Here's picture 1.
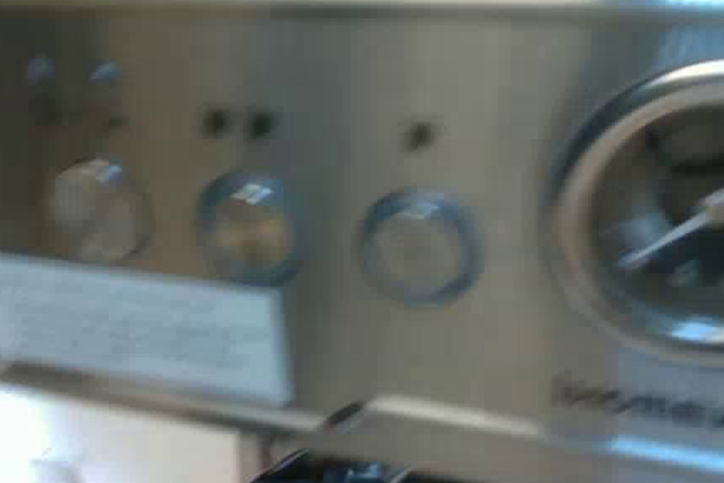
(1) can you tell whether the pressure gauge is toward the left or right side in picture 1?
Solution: right
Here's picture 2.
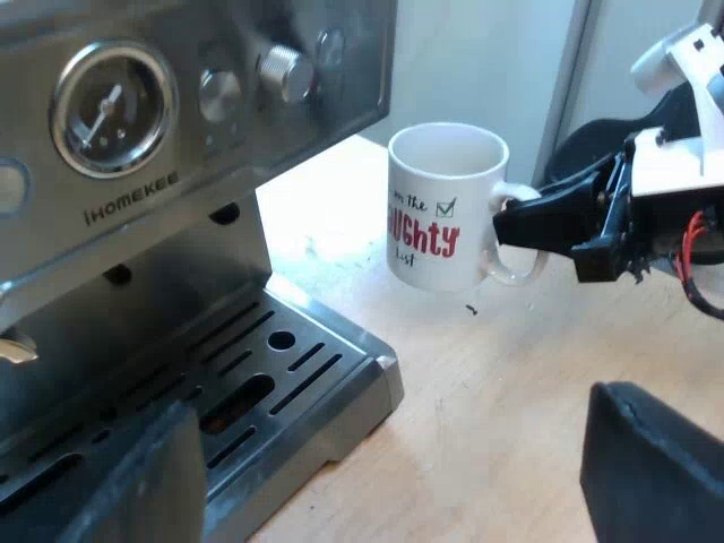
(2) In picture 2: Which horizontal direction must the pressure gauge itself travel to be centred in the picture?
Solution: right
